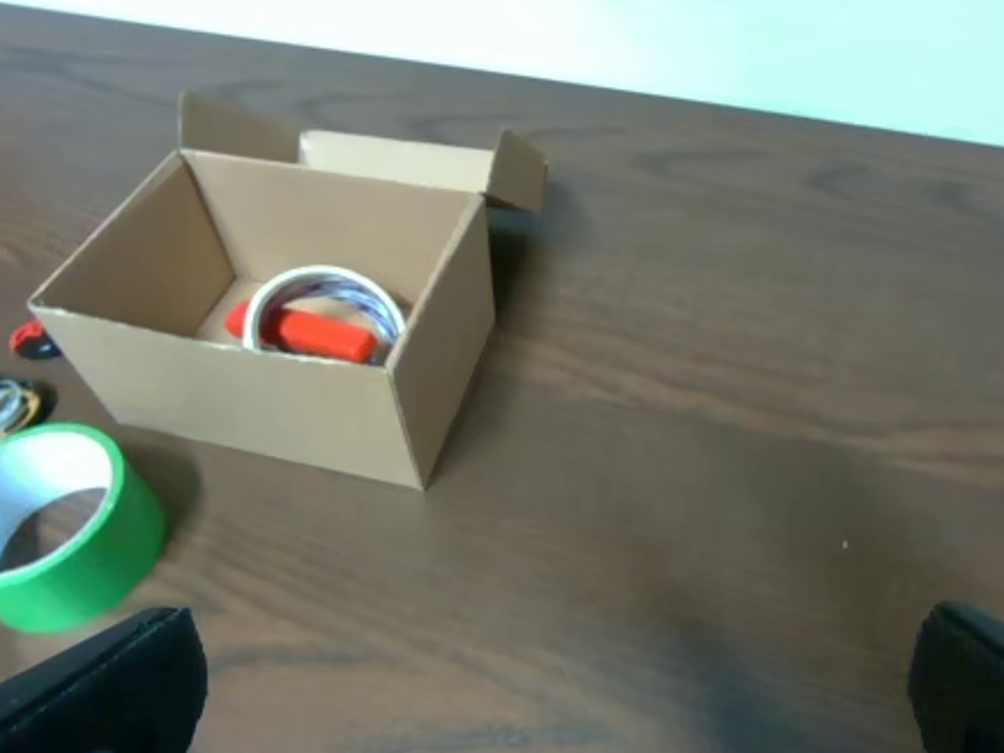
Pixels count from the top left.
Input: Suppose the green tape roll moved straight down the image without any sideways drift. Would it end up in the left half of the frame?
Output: Yes.
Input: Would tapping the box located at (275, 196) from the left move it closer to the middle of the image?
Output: Yes.
